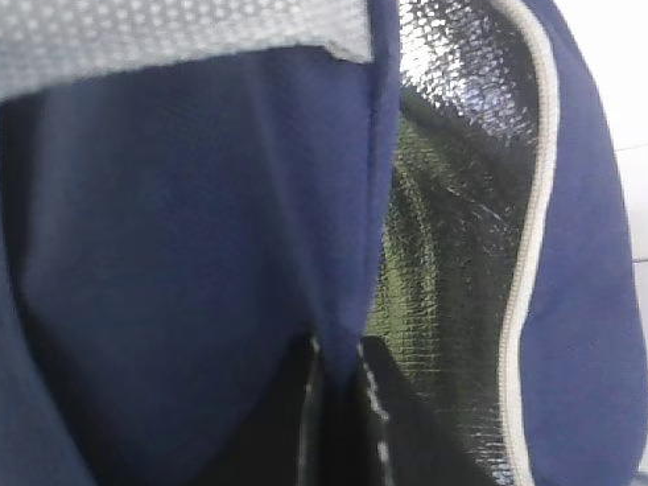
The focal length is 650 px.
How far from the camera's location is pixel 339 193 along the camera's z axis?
0.090 meters

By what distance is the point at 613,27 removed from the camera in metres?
0.721

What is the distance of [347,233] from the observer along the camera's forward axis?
9.0 cm

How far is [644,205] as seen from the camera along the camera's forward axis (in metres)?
0.979

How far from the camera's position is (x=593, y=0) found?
69.9cm

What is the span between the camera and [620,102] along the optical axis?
2.670 feet

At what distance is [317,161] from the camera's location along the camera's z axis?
0.089m
